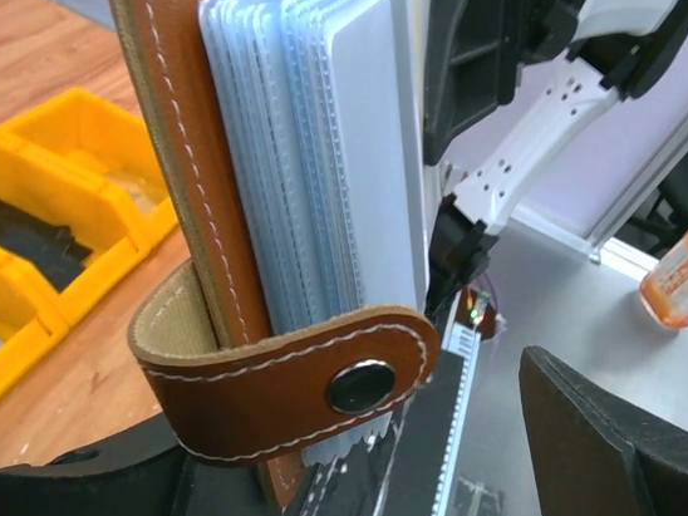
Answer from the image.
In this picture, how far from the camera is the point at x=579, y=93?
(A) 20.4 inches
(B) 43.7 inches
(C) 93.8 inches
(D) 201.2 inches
A
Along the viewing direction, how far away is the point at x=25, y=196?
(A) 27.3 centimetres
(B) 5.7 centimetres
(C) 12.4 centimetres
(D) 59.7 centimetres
D
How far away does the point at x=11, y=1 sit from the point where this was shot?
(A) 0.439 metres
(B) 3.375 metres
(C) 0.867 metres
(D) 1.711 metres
C
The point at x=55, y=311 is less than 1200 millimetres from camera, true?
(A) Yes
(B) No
A
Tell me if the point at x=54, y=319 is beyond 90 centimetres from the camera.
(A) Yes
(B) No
B
